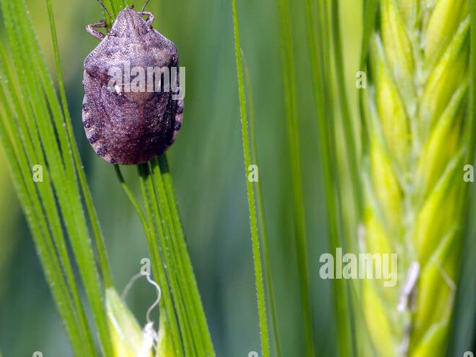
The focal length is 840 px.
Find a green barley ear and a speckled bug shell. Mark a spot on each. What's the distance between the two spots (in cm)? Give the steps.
Green barley ear: at (141, 352), depth ≈ 5.0 cm
Speckled bug shell: at (123, 107), depth ≈ 5.9 cm
Difference in the image plane ≈ 1.5 cm
Depth difference = 5.9 − 5.0 = 0.9 cm
Distance = √(difference in the image plane² + depth difference²) = √(1.5² + 0.9²) = 1.7 cm
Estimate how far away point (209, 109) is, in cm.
6.3
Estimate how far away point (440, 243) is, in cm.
4.7
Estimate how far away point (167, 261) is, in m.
0.05
